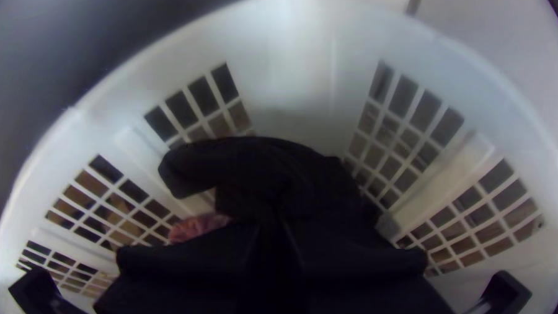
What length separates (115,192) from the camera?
0.505 feet

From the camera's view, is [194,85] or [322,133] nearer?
[194,85]

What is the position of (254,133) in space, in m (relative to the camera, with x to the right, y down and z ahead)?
(-0.025, -0.024, 0.214)

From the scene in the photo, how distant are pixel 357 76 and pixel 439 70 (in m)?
0.071

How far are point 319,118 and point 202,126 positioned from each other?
0.114 metres

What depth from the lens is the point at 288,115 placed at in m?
0.213

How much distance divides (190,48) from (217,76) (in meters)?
0.034

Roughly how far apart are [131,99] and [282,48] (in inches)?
5.09

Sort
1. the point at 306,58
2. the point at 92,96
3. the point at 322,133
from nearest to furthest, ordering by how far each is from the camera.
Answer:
the point at 92,96 < the point at 306,58 < the point at 322,133

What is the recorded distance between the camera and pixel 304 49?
6.63 inches

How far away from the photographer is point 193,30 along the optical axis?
128 millimetres

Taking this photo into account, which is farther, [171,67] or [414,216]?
[414,216]

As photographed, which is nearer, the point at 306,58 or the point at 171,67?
the point at 171,67

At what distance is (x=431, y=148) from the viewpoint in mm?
140

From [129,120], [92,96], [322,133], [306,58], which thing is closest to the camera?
[92,96]

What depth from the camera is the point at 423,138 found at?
0.141m

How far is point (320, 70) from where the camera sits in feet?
0.584

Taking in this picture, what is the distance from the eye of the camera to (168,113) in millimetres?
152

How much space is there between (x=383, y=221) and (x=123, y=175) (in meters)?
0.290

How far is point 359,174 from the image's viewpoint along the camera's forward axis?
8.93 inches

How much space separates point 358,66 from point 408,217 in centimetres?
16.7

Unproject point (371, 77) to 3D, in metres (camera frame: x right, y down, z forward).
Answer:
(0.074, -0.063, 0.152)

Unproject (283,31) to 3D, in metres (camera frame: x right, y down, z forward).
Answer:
(0.005, -0.106, 0.158)
